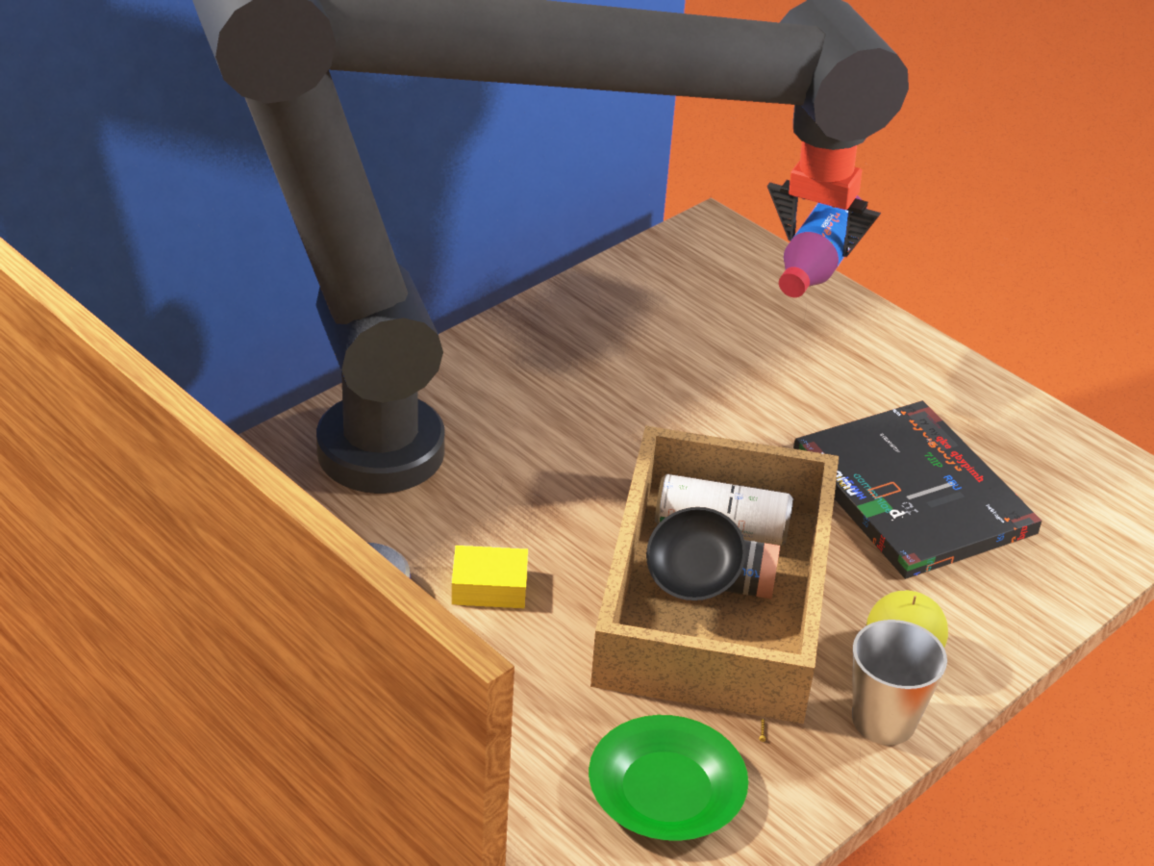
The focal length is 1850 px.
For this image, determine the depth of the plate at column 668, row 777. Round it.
1.6 meters
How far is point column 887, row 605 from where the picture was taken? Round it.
1.7 meters
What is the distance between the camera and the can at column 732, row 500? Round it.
1.8 meters
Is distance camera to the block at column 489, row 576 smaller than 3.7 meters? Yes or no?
yes
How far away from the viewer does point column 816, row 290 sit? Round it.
2.2 meters
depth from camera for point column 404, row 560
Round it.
1.8 meters
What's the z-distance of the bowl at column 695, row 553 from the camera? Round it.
1.8 meters
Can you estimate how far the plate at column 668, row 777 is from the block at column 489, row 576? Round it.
0.3 meters
